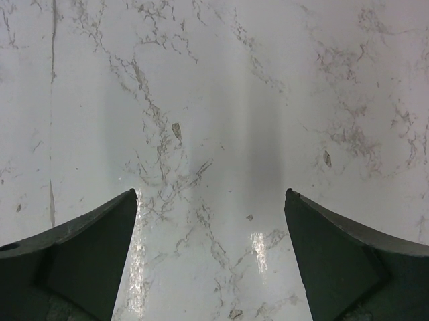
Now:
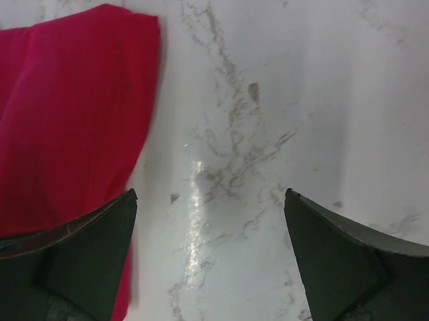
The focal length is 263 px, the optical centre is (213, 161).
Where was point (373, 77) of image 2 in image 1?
[265, 117]
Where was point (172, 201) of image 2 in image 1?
hidden
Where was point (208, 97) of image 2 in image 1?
[138, 136]
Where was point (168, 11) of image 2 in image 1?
[97, 61]
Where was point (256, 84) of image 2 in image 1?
[178, 124]
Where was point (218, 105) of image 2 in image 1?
[147, 142]
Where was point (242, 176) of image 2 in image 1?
[172, 201]
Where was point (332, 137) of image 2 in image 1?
[240, 164]
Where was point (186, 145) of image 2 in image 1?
[120, 178]
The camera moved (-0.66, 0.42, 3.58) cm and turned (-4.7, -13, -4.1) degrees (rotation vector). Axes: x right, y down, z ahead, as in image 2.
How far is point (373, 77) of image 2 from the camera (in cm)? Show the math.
In image 1: (265, 117)
Lens distortion: small
Without the rotation = (265, 117) rotated by (4.7, 13, 4.1) degrees = (337, 97)
Parallax in x = 337 − 373 = -36 px
Pixels from centre = 337 − 213 = 124 px
Depth = (focal length × move right − pixels from centre × move ahead) / parallax = (263 × (-0.66) − 124 × 3.58) / (-36) = (-173.58 − 443.92) / (-36) = -617.5 / (-36) = 17.2 cm
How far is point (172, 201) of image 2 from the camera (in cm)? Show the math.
In image 1: hidden, so can't triangulate
Estimated depth ≈ 20.6 cm
